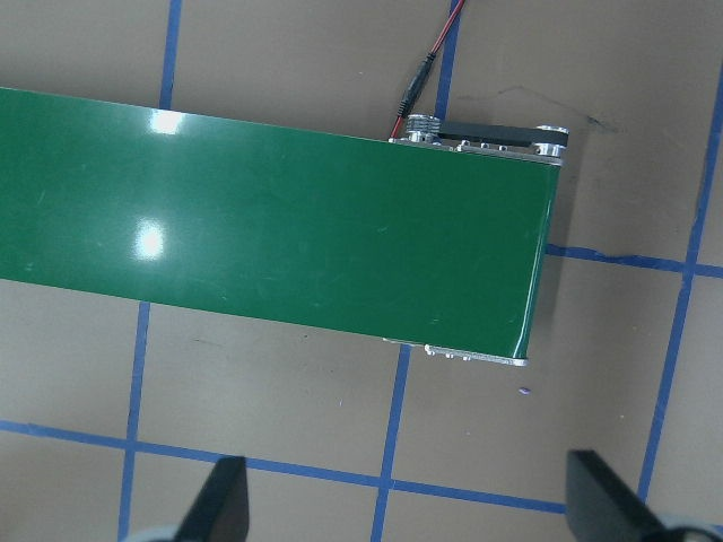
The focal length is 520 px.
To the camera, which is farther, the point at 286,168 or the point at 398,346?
the point at 398,346

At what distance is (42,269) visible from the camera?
0.408 m

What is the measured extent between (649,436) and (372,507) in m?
0.264

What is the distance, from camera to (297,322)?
40.3 centimetres

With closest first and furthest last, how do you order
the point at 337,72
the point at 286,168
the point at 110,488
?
the point at 286,168 < the point at 337,72 < the point at 110,488

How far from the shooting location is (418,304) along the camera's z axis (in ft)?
1.310

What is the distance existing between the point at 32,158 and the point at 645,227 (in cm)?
50.8

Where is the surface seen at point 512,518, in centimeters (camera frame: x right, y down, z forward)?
(13.7, 23.4, 49.0)

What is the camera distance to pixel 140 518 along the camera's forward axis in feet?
1.652

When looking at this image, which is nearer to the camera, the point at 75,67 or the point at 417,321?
the point at 417,321

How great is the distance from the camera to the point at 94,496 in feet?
1.649

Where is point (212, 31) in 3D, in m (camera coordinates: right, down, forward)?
(-0.133, -0.208, 0.452)

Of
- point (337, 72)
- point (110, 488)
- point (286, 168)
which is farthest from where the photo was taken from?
point (110, 488)

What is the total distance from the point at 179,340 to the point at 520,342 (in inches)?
11.91

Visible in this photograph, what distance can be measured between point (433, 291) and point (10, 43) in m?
0.431

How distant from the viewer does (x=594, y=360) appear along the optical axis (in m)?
0.472

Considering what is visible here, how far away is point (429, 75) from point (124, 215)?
0.904 ft

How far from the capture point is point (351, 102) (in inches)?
17.87

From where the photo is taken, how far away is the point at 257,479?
495 mm

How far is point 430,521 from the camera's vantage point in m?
0.493

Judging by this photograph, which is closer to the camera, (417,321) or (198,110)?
(417,321)

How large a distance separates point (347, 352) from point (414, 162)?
7.38 inches

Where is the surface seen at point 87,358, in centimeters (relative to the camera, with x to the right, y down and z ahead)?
(-26.1, 8.3, 48.8)
